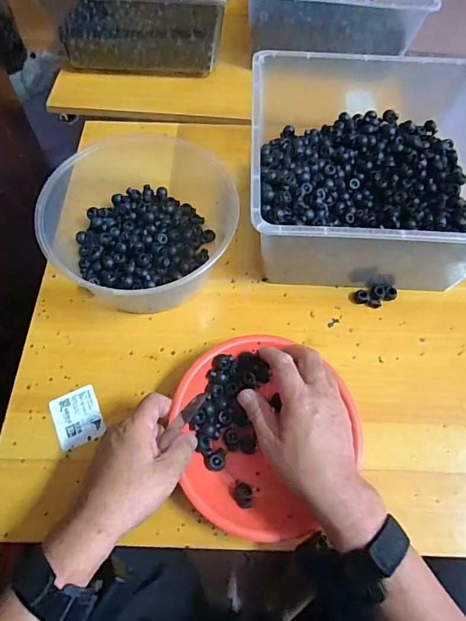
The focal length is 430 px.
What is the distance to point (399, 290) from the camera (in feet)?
1.817

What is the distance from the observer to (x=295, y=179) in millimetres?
516

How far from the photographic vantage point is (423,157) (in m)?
0.557

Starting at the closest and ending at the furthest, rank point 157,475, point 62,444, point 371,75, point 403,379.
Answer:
point 157,475, point 62,444, point 403,379, point 371,75

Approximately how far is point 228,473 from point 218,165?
0.347 meters

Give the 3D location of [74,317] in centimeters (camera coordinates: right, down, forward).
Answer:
(-19.8, 0.7, 52.8)

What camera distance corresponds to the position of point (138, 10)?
767 mm

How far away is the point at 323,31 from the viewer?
0.661 meters

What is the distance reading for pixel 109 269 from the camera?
534 millimetres

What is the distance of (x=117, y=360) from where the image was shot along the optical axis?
506mm

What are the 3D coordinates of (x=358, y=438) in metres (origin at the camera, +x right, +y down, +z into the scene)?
(0.128, 0.129, 0.450)

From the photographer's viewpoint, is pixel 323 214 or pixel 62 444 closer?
pixel 62 444

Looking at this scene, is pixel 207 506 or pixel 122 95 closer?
pixel 207 506

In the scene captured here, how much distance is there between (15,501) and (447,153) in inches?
25.83

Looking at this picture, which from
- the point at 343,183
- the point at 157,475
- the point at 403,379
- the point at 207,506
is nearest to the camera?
the point at 157,475

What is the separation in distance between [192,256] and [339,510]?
335 millimetres

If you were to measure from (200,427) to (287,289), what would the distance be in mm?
208

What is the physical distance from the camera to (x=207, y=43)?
0.667 metres

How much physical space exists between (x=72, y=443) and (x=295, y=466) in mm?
243

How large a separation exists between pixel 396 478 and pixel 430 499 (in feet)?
0.122

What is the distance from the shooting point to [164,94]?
74.7 centimetres

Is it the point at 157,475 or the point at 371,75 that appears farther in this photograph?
the point at 371,75

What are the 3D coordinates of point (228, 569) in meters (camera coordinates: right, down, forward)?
(-0.010, 0.489, 0.844)
